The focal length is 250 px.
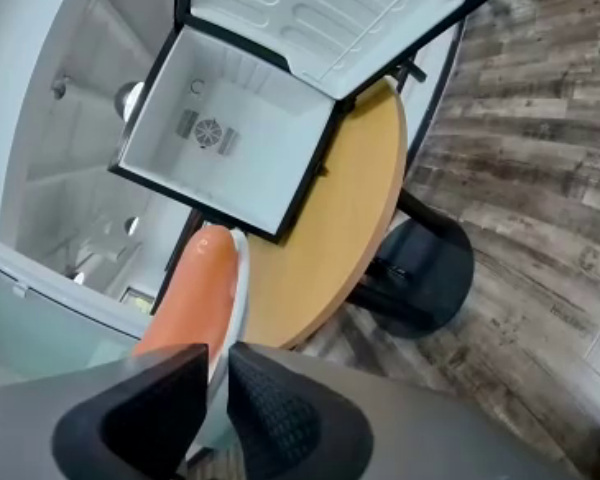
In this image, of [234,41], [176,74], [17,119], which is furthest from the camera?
[17,119]

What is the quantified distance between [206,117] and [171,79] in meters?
0.175

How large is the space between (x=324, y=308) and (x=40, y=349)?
1700 mm

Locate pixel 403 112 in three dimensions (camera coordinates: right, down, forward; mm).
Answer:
(215, -242, 465)

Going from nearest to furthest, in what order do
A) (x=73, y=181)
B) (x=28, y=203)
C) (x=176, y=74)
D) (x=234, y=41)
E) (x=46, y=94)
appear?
(x=234, y=41) → (x=176, y=74) → (x=46, y=94) → (x=28, y=203) → (x=73, y=181)

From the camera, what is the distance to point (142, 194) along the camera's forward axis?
309.3 cm

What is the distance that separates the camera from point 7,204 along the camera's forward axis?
0.815m

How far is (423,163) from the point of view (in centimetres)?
137.0

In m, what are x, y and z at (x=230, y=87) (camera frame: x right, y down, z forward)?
(-0.192, -0.477, 0.674)

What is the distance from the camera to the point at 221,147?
713 millimetres

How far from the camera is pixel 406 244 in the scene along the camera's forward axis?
49.46 inches

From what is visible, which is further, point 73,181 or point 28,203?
point 73,181

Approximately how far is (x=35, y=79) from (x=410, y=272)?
7.148 ft

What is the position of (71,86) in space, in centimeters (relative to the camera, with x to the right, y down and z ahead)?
(-257.6, -185.4, 177.8)

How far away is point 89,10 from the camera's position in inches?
54.50

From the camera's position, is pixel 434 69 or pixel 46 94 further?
pixel 434 69

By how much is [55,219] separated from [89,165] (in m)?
1.041

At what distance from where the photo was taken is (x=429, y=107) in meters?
1.434

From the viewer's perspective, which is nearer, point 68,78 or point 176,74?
point 176,74

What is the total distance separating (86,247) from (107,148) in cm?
166.0

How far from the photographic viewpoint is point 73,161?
2.432m

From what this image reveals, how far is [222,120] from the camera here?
0.693 meters

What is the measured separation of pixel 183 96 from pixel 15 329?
1.662 metres
